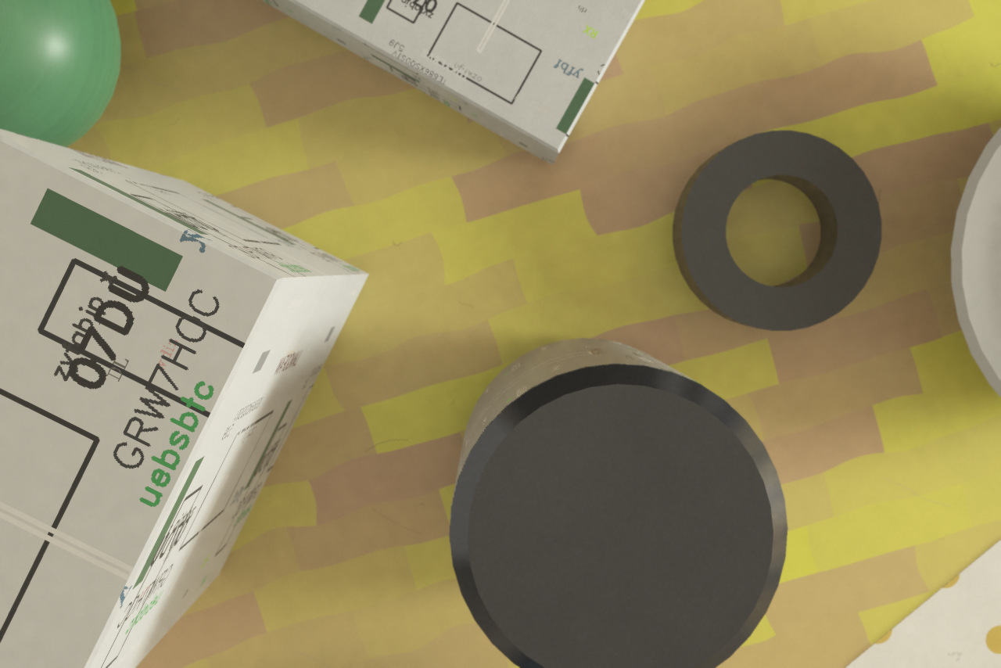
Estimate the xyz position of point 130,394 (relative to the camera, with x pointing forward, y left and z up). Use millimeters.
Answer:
(225, 66, -11)

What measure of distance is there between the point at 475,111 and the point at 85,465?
16.5cm

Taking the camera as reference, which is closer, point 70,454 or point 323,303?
point 70,454

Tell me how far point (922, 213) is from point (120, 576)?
259 millimetres

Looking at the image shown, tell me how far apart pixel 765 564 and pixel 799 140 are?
138mm

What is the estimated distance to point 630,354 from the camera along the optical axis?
12.22 inches

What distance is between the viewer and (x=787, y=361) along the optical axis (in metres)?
0.380

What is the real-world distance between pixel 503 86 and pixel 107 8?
0.355 feet

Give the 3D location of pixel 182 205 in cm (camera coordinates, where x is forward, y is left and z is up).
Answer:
(27.5, 6.9, 2.8)

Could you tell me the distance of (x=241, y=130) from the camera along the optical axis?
376 millimetres

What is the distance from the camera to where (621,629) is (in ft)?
0.894

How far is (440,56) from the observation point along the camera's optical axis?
335mm

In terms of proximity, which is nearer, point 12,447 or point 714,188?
point 12,447

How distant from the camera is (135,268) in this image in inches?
8.80

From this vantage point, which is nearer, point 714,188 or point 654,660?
point 654,660

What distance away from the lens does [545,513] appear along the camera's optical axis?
27.1 centimetres

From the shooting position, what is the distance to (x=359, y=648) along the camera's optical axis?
38.4 cm
